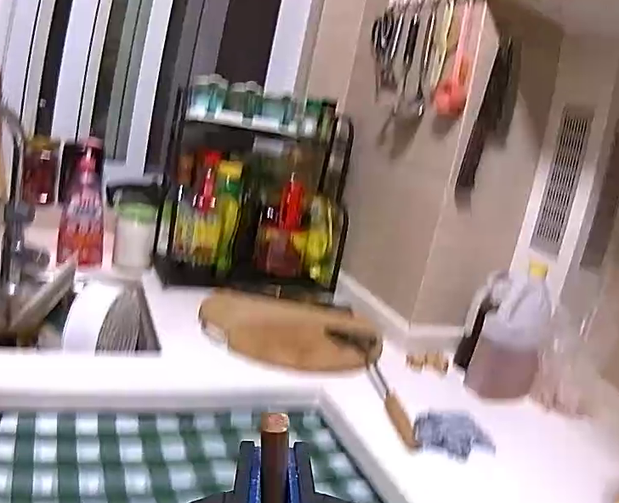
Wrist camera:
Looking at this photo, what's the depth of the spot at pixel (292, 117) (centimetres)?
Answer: 112.4 centimeters
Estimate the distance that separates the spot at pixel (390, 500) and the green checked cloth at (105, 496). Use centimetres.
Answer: 34.5 centimeters
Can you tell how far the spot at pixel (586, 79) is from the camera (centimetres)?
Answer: 87.2 centimeters
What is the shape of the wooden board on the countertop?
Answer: Round
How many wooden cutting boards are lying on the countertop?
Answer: One
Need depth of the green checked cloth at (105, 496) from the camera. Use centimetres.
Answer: 51.8 centimeters
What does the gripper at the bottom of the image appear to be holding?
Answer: A brown, rod-like object
